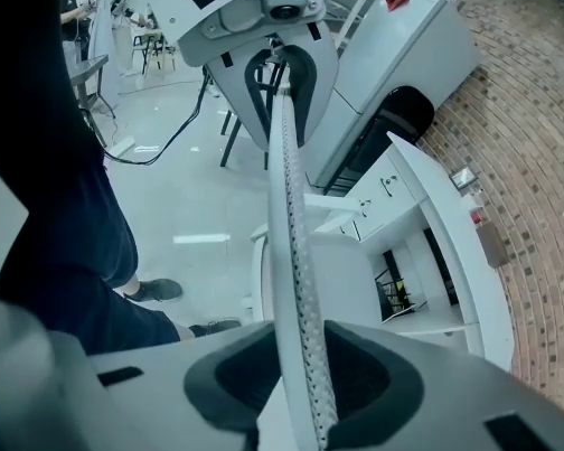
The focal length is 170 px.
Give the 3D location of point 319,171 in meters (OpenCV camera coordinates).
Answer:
(0.269, -0.399, 1.200)

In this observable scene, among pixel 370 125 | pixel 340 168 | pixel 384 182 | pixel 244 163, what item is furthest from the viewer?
pixel 244 163

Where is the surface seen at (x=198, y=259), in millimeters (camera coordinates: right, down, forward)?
(-435, 168, 834)

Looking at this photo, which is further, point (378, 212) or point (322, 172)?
point (322, 172)

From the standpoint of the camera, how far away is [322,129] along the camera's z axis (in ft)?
3.673

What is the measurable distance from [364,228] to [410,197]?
0.303 m

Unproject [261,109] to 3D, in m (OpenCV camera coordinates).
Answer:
(-0.020, -0.103, 0.137)

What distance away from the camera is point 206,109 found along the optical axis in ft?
4.948

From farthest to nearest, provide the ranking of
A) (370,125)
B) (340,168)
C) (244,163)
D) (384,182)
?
(244,163) > (340,168) > (370,125) > (384,182)

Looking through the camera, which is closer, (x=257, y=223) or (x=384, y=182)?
(x=384, y=182)

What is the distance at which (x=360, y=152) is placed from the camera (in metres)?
0.956

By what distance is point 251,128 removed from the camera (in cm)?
14.3

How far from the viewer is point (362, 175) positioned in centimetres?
112.0

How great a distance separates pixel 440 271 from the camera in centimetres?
73.6

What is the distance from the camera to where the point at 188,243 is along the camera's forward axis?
2.812ft

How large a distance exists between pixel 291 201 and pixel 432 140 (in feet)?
4.544

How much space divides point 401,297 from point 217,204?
4.699ft

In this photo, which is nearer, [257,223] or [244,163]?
[257,223]

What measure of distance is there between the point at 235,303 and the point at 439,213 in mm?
943

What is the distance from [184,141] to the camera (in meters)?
1.203

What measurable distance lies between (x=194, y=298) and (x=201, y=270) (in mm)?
143

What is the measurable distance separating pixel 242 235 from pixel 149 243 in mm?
511

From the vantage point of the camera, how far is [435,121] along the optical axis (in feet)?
2.602
